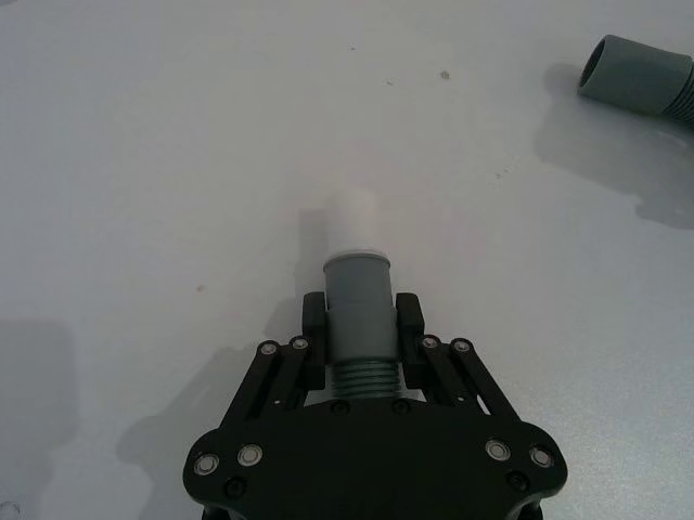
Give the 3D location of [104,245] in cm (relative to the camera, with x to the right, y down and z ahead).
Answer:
(-9.8, -0.7, 17.2)

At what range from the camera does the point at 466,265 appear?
0.18 m

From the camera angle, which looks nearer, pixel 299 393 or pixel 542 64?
pixel 299 393

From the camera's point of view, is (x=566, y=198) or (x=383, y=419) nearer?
(x=383, y=419)

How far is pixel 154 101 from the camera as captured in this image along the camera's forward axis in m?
0.20

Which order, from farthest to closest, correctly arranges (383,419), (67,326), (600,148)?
(600,148), (67,326), (383,419)

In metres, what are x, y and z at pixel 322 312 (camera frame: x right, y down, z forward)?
(-0.008, 0.018, 0.152)

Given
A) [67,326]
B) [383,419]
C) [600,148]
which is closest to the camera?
[383,419]

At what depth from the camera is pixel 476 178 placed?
0.648ft

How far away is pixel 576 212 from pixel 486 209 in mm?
46

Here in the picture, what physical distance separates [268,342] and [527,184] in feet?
0.46

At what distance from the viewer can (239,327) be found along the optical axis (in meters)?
0.17

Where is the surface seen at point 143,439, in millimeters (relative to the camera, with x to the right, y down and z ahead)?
(-71, 62, 148)

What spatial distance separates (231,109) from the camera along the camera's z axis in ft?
0.67

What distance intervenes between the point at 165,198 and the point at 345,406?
4.90 inches

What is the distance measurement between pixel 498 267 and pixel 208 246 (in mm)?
122

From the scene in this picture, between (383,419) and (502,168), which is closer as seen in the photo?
(383,419)

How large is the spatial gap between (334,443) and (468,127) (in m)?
0.17

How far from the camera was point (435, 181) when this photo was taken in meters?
0.19

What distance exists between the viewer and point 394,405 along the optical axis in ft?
0.36

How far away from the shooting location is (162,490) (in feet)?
0.47

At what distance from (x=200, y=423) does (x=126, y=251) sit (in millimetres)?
75

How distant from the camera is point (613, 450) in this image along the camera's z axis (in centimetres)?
15.8
